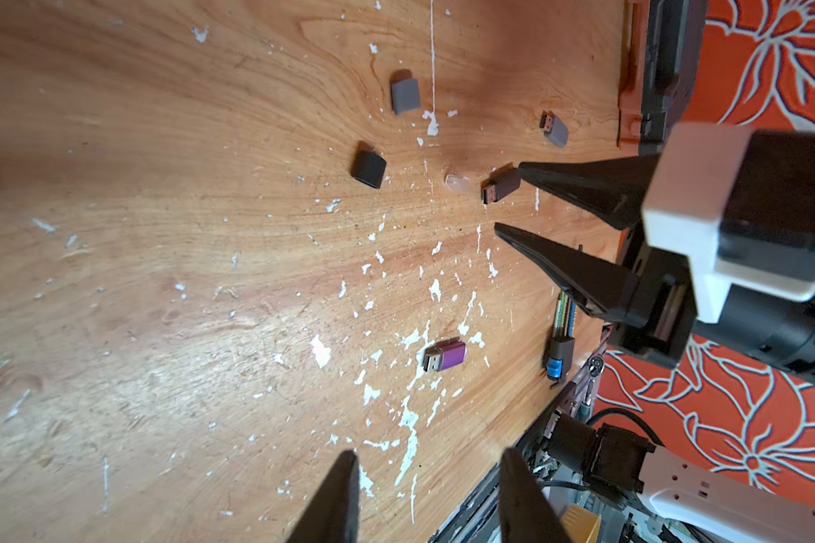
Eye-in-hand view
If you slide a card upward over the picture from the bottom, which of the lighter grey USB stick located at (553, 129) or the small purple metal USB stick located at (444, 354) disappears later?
the lighter grey USB stick
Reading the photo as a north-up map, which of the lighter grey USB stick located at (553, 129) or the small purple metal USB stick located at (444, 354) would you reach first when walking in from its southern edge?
the small purple metal USB stick
